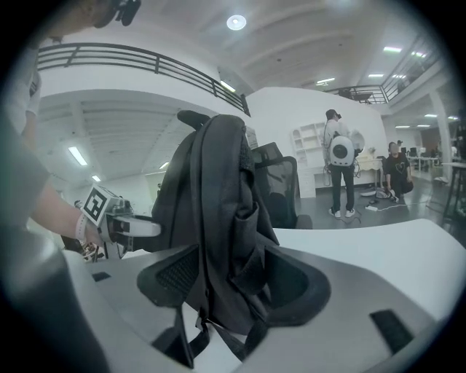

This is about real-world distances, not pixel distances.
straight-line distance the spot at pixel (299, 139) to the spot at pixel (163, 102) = 3.24m.
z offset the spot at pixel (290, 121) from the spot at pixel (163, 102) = 1.40m.
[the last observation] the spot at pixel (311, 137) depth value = 2.43m.
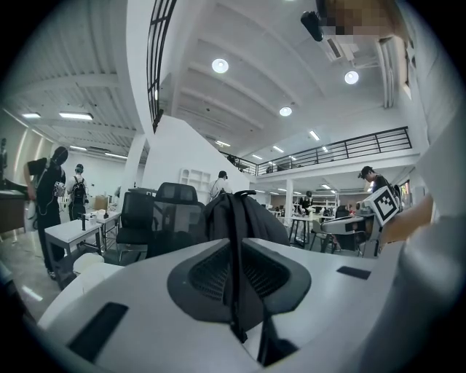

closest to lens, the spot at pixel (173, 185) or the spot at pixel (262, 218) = The spot at pixel (262, 218).
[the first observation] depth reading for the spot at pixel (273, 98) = 2.78m.
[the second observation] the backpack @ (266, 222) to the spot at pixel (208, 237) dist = 0.17m.
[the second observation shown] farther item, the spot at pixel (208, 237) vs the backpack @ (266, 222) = The backpack @ (266, 222).
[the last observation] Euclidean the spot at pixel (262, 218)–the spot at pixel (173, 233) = 0.82m.
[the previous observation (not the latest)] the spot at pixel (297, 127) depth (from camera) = 2.61m.
